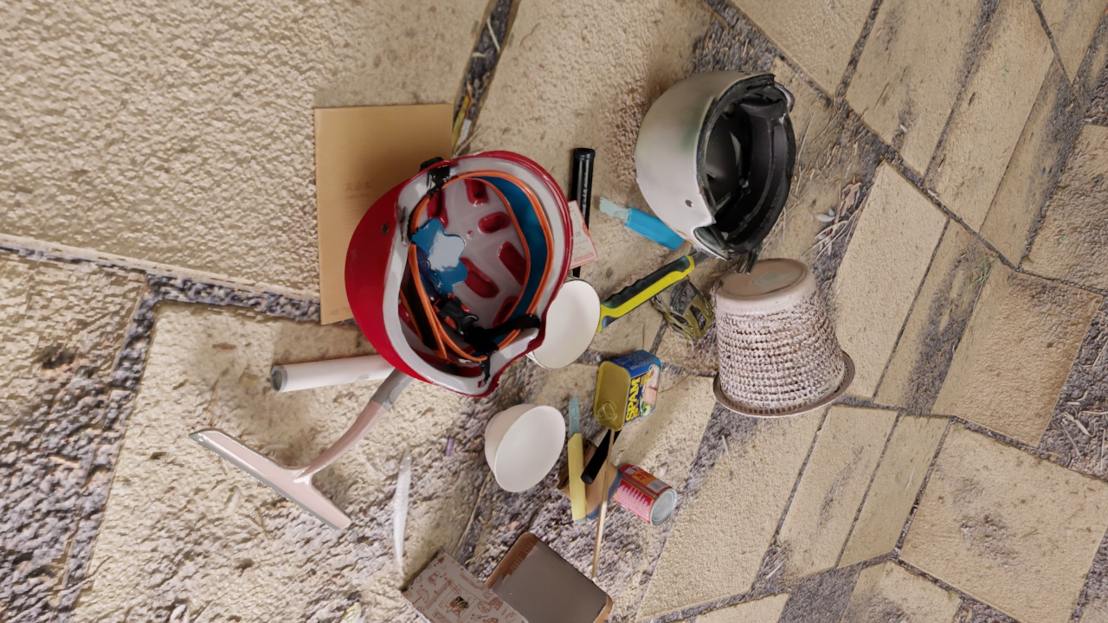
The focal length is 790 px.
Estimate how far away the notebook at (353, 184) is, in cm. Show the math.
Edges: (346, 107), (351, 318)
Physical size ≈ 21.1 cm
Apparent size = √((351 − 346)² + (318 − 107)²) = 211 px
Distance = focal length × physical size / apparent size = 790 × 21.1 / 211 = 79.0 cm
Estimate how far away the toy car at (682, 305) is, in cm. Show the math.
Edges: (665, 288), (706, 333)
Physical size ≈ 9.1 cm
Apparent size = √((706 − 665)² + (333 − 288)²) = 61 px
Distance = focal length × physical size / apparent size = 790 × 9.1 / 61 = 117.9 cm
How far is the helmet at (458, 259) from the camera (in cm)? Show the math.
Edges: (475, 154), (475, 398)
Physical size ≈ 23.7 cm
Apparent size = 398 − 154 = 244 px
Distance = focal length × physical size / apparent size = 790 × 23.7 / 244 = 76.7 cm
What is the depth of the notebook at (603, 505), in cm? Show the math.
Edges: (612, 429), (594, 583)
Physical size ≈ 21.6 cm
Apparent size = √((612 − 594)² + (583 − 429)²) = 155 px
Distance = focal length × physical size / apparent size = 790 × 21.6 / 155 = 110.1 cm
